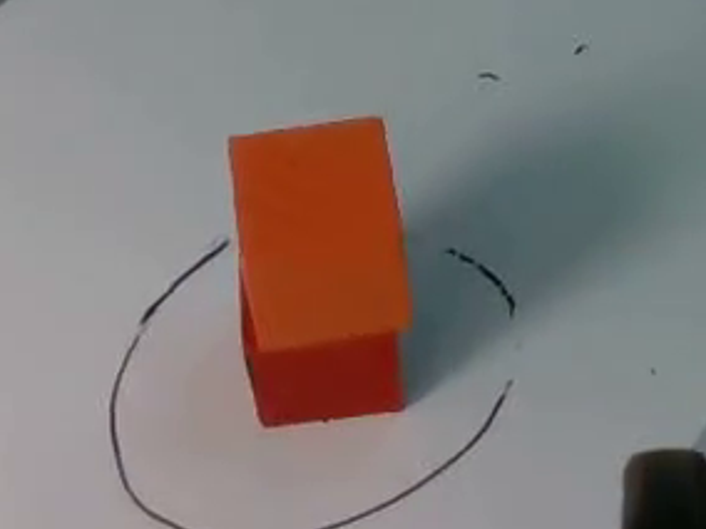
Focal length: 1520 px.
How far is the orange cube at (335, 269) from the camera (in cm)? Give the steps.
Real size ~ 4.8 cm
Edges: (242, 281), (403, 262)
Size in pixels = sqrt((403 - 242)**2 + (281 - 262)**2) = 162 px
Depth = focal length * real size / size in pixels = 1520 * 4.8 / 162 = 45.0 cm
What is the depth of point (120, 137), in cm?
61.8
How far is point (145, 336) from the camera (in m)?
0.551
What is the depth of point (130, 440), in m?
0.522
